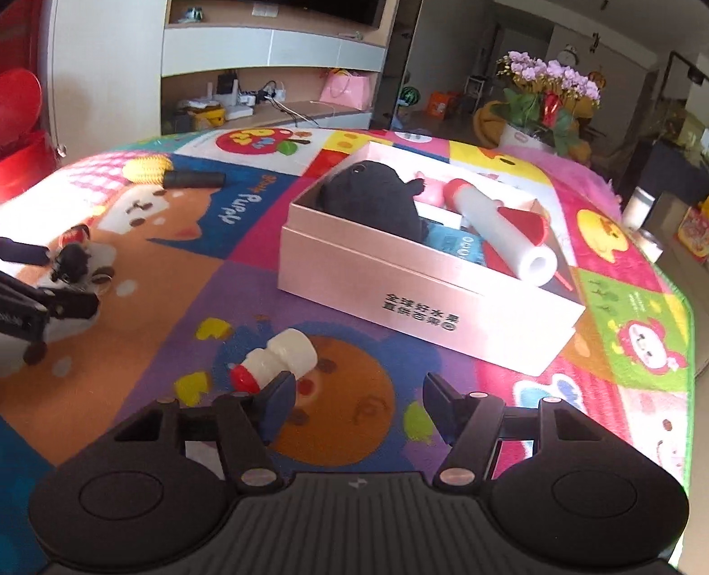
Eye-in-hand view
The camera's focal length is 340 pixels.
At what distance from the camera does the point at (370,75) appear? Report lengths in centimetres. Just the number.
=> 208.6
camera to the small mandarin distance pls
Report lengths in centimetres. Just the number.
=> not in the image
